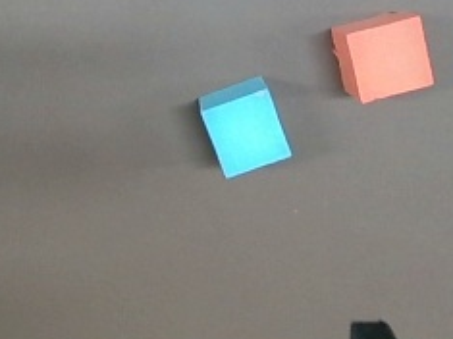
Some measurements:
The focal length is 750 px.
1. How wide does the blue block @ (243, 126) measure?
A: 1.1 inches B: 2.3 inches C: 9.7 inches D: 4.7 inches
B
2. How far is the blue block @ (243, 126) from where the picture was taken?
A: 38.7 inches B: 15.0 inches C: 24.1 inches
C
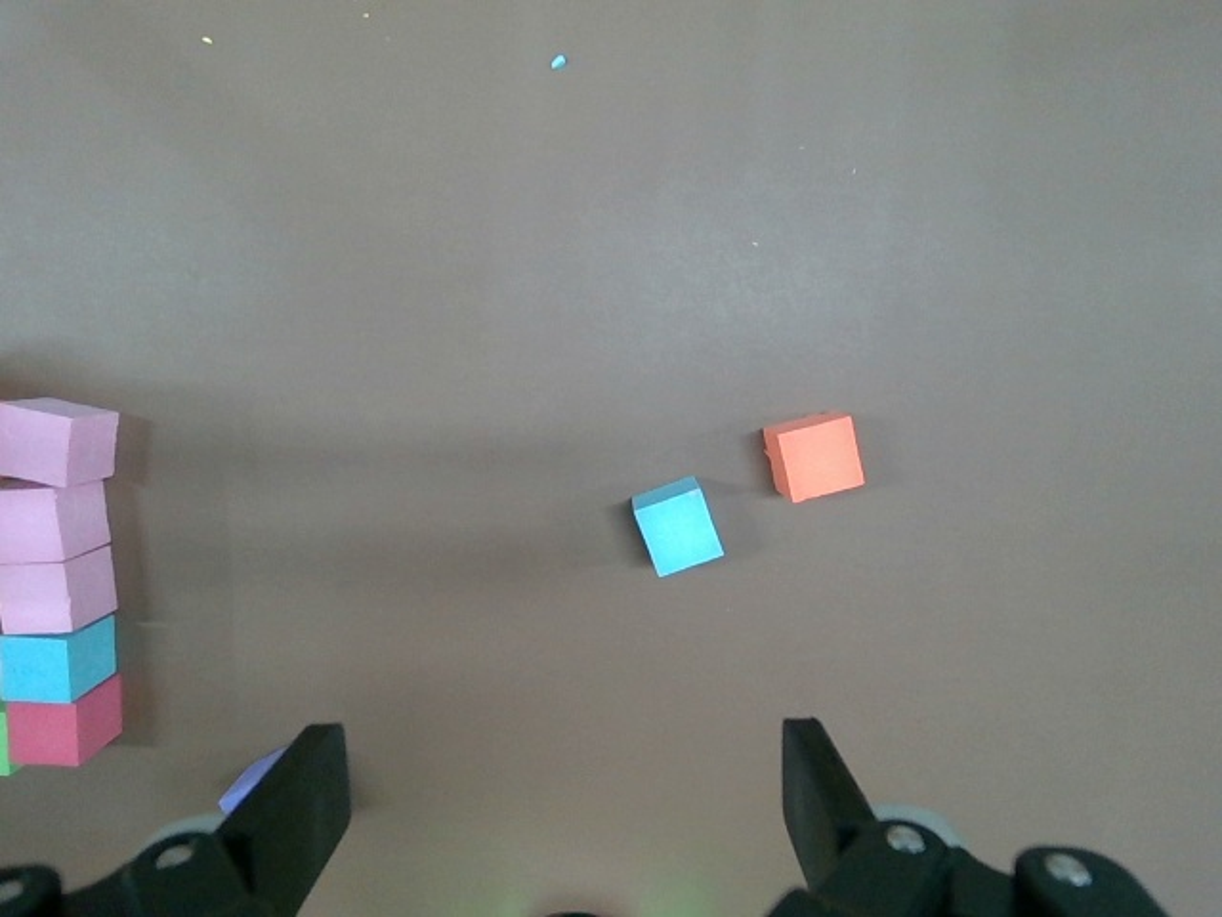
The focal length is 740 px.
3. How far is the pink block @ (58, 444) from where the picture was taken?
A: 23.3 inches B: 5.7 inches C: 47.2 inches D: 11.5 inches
A
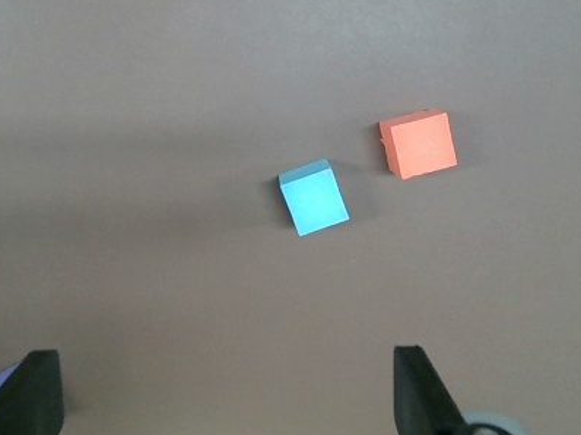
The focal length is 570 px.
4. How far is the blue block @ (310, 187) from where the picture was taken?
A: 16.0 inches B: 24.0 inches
B
